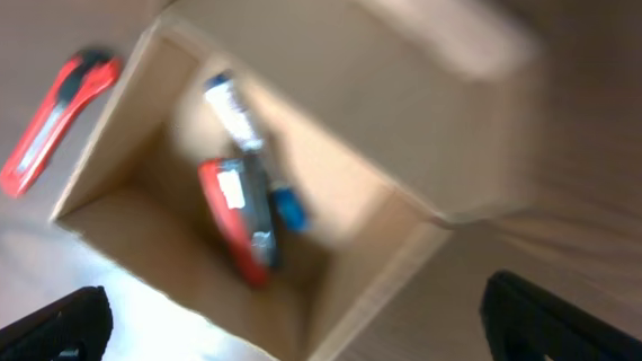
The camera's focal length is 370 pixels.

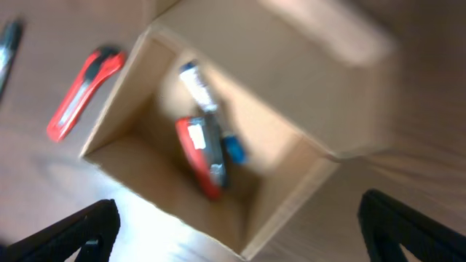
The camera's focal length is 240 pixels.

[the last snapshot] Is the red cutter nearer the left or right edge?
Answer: Left.
